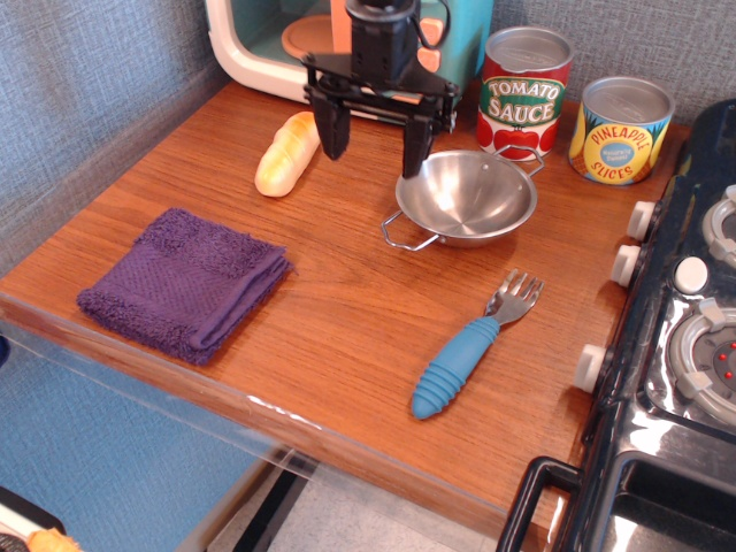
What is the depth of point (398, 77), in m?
0.424
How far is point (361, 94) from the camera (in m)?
0.449
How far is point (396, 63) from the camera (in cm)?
41.2
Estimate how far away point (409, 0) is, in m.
0.403
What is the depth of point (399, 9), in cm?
39.2
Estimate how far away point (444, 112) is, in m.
0.430
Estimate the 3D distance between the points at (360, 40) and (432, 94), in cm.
5.3
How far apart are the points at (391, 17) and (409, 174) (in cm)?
10.6
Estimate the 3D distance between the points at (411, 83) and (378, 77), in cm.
2.0
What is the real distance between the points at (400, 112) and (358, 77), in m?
0.035
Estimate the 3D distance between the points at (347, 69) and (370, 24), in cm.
5.0
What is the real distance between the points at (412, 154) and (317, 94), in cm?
7.1
